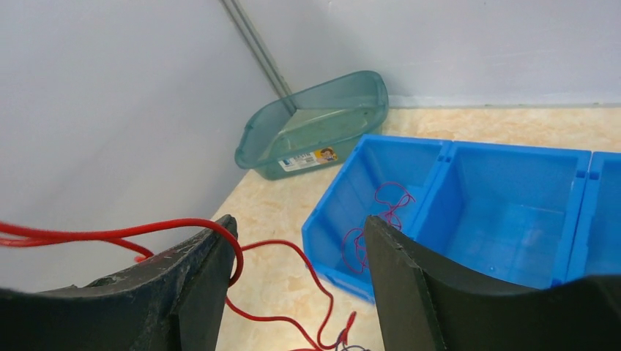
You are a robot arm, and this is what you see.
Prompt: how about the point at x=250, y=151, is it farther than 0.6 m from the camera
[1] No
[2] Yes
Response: [2]

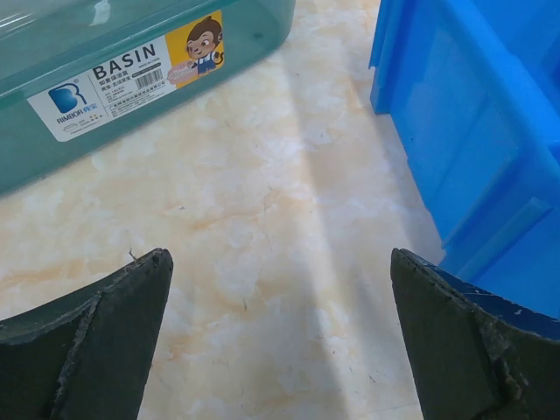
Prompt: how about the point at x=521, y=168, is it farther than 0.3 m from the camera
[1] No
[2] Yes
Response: [1]

